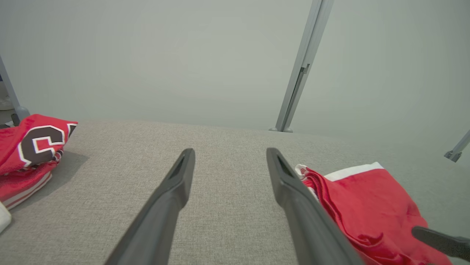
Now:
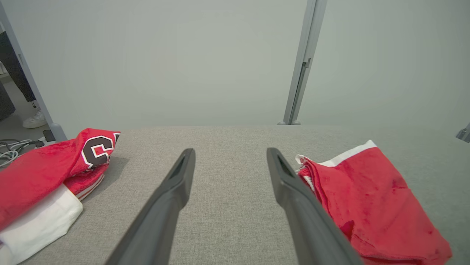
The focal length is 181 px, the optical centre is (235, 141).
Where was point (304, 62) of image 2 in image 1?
[302, 68]
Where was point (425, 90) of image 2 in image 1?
[419, 109]
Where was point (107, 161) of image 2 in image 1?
[56, 158]
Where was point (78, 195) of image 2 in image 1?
[7, 202]
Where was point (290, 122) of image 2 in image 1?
[282, 129]
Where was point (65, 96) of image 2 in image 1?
[36, 77]
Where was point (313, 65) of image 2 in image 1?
[311, 71]
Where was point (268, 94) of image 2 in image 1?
[262, 98]
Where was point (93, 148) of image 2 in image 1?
[35, 140]
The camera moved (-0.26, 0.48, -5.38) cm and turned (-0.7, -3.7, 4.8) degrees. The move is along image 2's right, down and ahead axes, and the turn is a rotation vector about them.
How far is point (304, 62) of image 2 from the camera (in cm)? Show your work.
Same point in image 1: (302, 68)
Lens distortion: small
Without the rotation = (302, 68) rotated by (0.7, 3.7, -4.8) degrees = (309, 57)
Parallax in x = 309 − 304 = 5 px, too small to triangulate
Estimated depth ≈ 68.8 cm
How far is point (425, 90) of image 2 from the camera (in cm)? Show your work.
Same point in image 1: (419, 109)
Lens distortion: too large to triangulate
Estimated depth ≈ 77.4 cm
